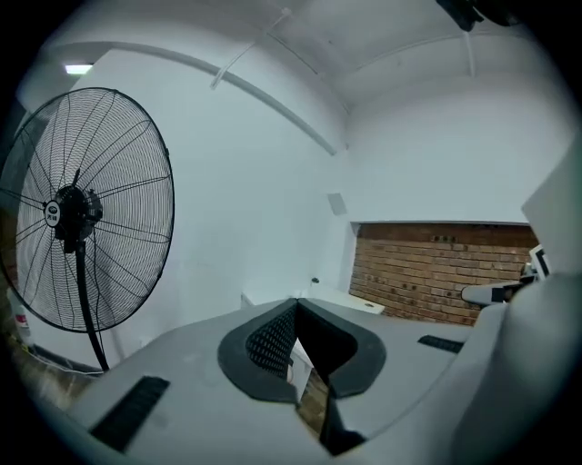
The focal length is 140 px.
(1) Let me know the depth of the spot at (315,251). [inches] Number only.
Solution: 45.2
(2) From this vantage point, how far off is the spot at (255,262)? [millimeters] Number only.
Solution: 816
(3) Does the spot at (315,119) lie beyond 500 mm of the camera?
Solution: yes
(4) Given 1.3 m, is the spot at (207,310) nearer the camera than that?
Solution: yes
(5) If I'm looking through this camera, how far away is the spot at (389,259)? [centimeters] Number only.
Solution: 103.4
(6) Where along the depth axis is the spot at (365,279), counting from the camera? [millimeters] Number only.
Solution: 1158
